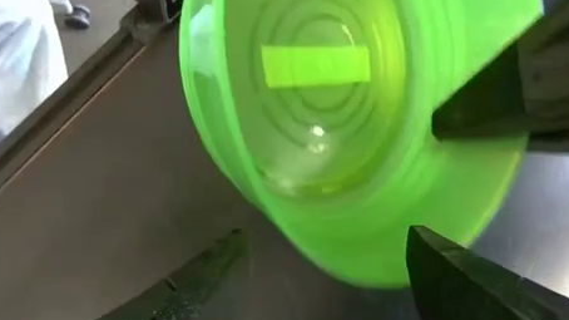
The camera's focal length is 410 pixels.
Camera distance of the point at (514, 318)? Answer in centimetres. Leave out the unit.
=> 6.1
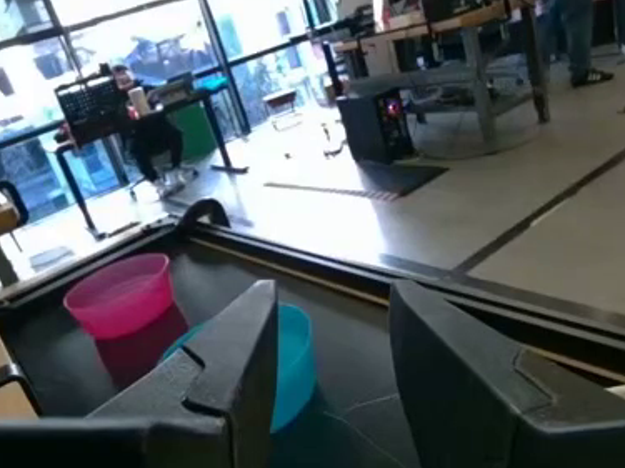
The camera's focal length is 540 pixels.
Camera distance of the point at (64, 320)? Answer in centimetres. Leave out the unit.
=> 60.4
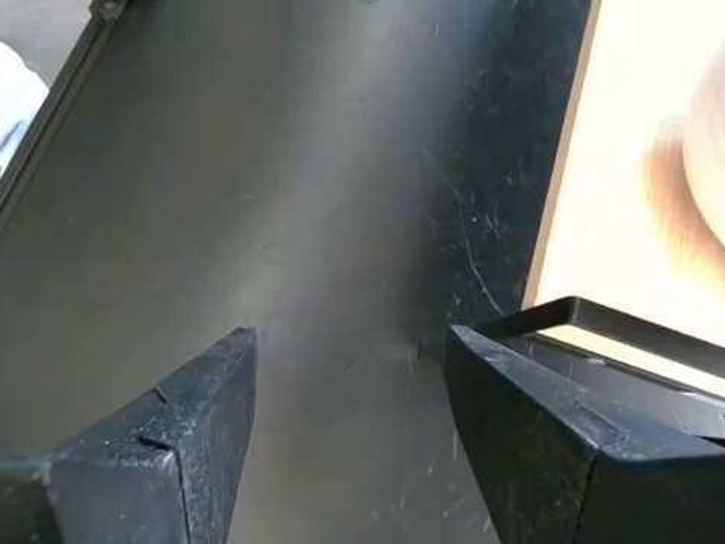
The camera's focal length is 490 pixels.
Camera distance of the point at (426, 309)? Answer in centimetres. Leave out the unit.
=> 35.3
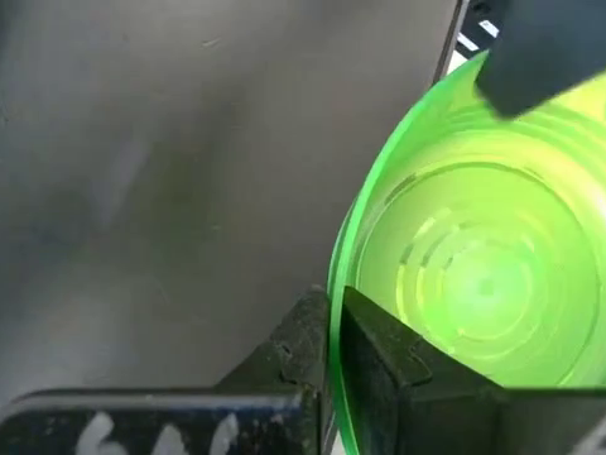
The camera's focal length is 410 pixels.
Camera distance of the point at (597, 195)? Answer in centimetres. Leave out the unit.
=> 13.1
